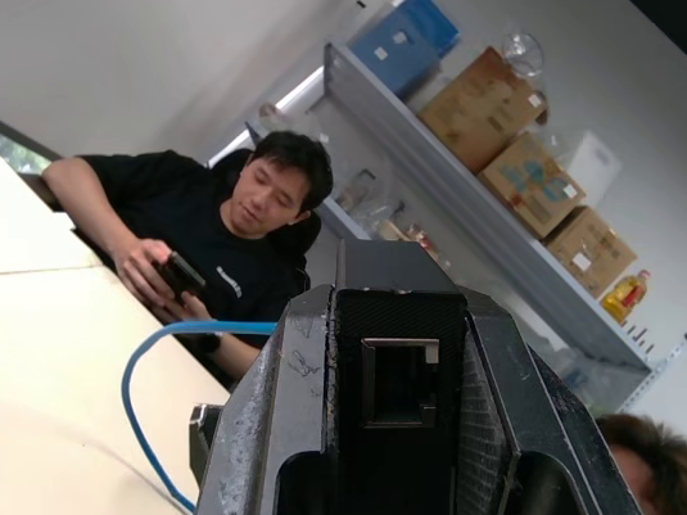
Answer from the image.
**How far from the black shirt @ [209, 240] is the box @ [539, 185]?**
948 millimetres

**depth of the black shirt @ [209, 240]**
1001 millimetres

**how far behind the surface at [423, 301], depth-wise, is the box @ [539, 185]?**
1368 millimetres

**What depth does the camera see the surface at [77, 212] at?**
882 millimetres

